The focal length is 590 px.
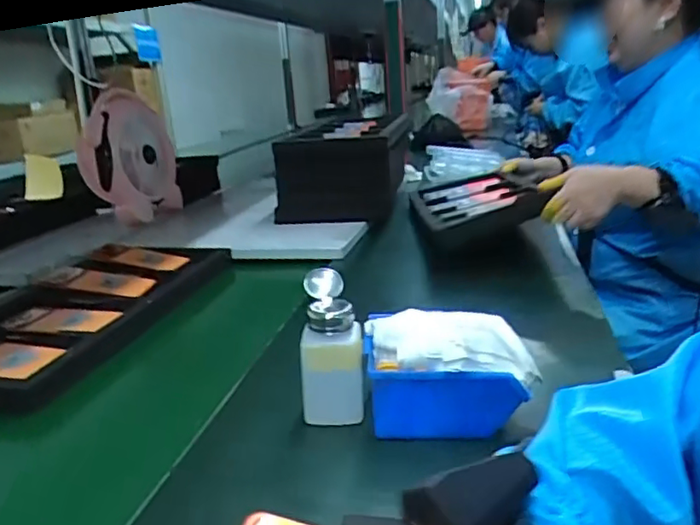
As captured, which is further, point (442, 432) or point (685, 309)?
point (685, 309)

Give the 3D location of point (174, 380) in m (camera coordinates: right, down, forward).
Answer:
(-0.273, 0.183, 0.913)

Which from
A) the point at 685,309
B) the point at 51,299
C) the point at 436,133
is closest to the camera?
the point at 51,299

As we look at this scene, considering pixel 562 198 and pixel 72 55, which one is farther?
pixel 72 55

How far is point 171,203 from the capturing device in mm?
1212

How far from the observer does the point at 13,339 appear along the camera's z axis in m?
0.694

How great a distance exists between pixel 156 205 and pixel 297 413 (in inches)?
30.51

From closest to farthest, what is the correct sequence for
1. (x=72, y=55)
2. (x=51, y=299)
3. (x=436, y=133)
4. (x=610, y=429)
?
(x=610, y=429) < (x=51, y=299) < (x=72, y=55) < (x=436, y=133)

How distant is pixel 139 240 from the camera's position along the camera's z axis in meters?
1.148

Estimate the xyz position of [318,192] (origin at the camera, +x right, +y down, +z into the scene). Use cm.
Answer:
(-5.4, -11.9, 99.8)

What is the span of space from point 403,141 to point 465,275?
0.382m

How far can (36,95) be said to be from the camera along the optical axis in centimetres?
223.4

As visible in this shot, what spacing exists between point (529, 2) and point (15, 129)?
1.689 metres

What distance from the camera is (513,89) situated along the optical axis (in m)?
2.386

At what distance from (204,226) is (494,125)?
1.622 metres

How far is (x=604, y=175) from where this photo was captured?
78.4 centimetres

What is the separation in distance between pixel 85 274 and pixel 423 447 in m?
0.582

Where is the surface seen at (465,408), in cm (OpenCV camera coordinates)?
(9.3, 11.8, 47.3)

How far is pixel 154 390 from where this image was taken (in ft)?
2.917

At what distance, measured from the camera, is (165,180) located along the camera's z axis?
1.206 metres

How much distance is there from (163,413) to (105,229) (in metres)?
0.435

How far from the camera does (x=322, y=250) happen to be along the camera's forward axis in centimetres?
93.9
